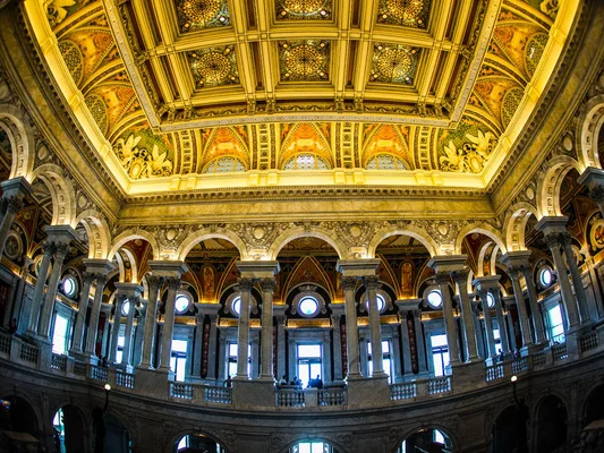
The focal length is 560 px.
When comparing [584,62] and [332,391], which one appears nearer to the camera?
[584,62]

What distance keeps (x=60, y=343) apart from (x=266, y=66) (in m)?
16.0

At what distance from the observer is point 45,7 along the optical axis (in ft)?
54.9

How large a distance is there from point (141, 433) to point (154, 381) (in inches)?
74.5

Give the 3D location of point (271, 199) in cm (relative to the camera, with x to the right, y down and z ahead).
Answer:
(-124, -108, 2290)

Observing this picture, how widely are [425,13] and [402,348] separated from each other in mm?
15490

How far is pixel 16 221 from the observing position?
74.8 ft

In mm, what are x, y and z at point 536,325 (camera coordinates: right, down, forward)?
(8584, 3628, 20565)

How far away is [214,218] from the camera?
897 inches

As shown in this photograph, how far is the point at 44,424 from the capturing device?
55.1 feet

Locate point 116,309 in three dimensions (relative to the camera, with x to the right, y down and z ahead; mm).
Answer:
(-7906, 3544, 24041)

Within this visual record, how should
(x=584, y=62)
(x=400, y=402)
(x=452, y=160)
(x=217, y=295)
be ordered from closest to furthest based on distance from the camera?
(x=584, y=62), (x=400, y=402), (x=452, y=160), (x=217, y=295)

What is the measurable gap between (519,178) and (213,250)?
49.7 feet

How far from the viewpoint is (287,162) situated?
24.4 meters

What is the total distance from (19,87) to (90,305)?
1425 centimetres

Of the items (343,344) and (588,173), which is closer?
(588,173)

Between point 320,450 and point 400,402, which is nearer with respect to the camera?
point 400,402

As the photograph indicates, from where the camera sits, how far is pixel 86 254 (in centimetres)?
2690

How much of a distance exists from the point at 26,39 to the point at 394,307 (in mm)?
20401

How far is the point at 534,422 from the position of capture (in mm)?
17886

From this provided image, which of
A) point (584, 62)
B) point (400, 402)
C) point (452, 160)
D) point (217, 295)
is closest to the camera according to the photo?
point (584, 62)

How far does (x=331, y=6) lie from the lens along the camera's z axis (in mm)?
19275

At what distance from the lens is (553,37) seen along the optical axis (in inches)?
686
